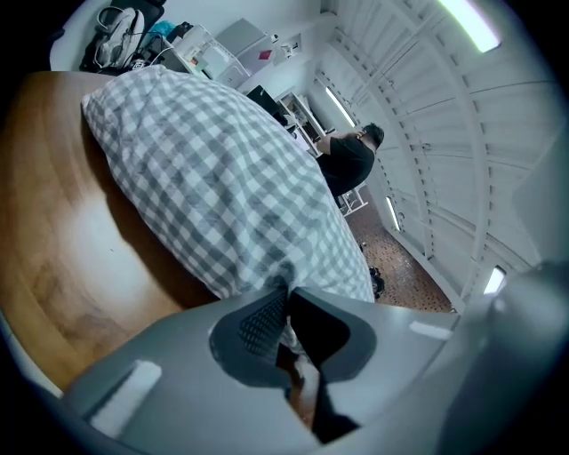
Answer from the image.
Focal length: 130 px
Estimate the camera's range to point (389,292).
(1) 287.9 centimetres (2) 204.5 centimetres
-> 1
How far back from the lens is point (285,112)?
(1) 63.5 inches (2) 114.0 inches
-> 2
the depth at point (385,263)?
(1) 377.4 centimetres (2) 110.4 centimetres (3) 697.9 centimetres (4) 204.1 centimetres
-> 1
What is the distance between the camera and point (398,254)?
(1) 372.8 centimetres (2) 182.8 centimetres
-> 1
